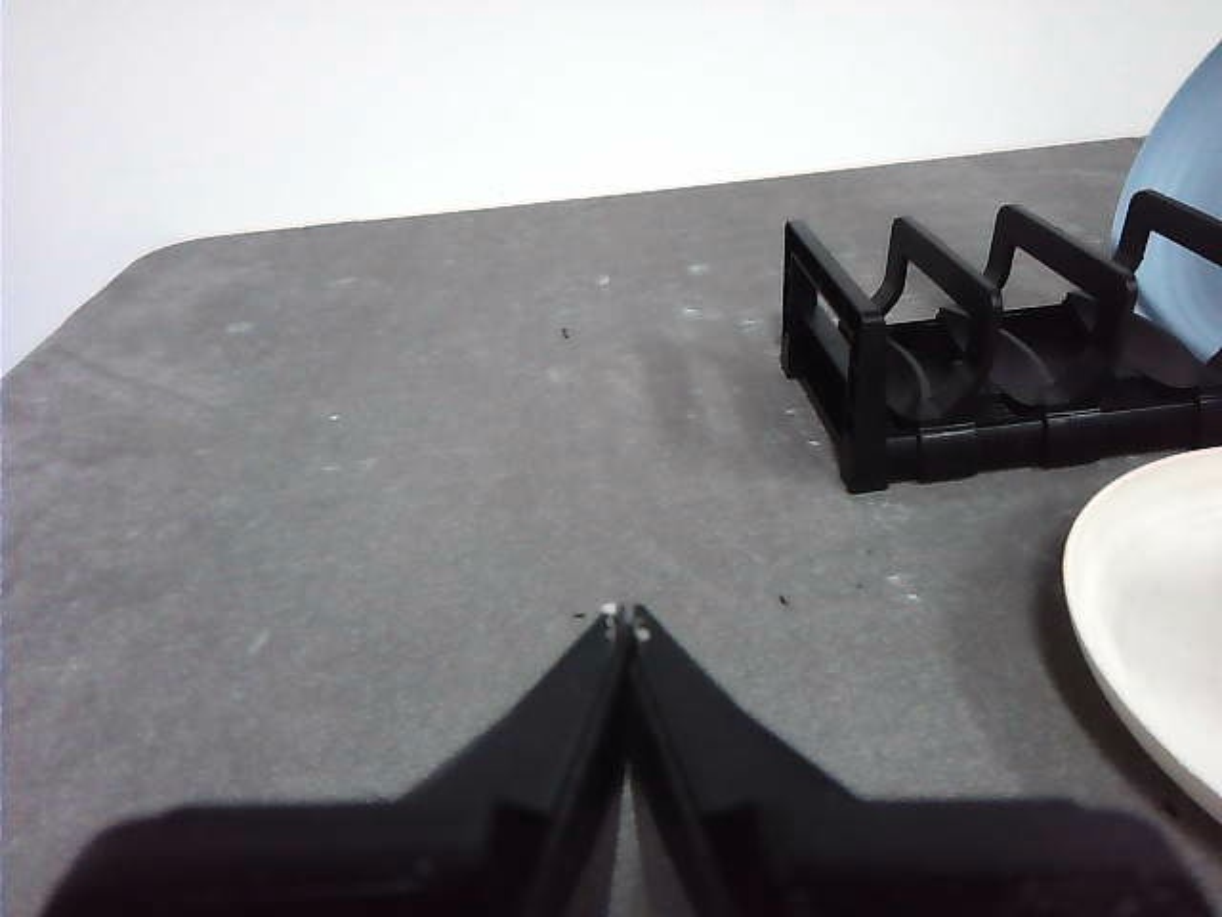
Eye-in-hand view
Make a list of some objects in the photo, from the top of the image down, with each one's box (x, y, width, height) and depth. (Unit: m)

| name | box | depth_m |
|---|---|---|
| black dish rack | [781, 191, 441, 302] | 0.356 |
| white plate | [1064, 449, 158, 371] | 0.296 |

